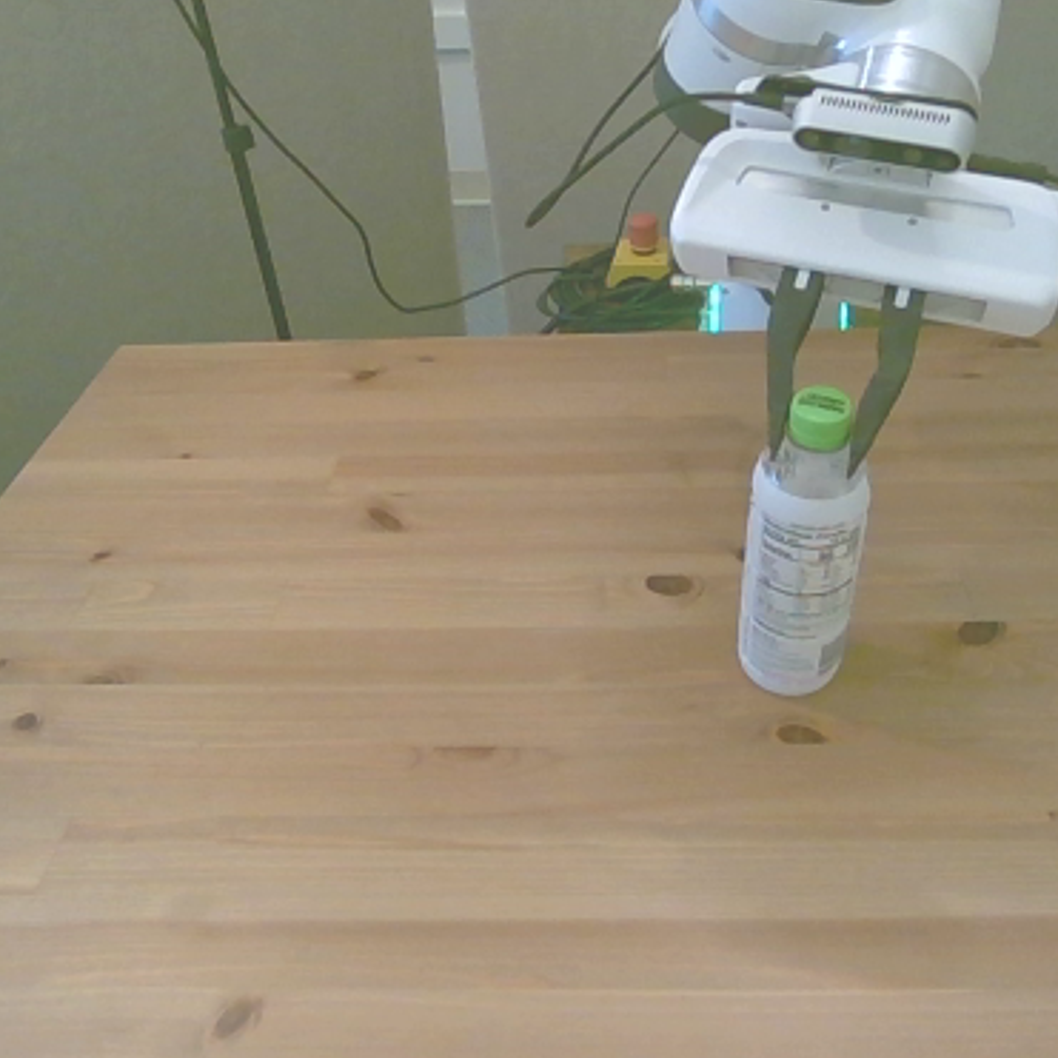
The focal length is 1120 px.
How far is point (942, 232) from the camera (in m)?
0.567
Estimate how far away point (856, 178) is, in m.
0.588
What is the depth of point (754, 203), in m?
0.590
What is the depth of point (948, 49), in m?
0.593
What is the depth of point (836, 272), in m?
0.571
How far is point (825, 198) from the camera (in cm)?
58.9
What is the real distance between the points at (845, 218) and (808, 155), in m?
0.042
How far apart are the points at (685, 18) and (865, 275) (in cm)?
20.0
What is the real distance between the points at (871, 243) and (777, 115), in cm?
8.8
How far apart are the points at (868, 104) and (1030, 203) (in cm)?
9.7
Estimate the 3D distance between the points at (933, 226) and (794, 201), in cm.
7.3
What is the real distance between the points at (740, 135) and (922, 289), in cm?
12.9
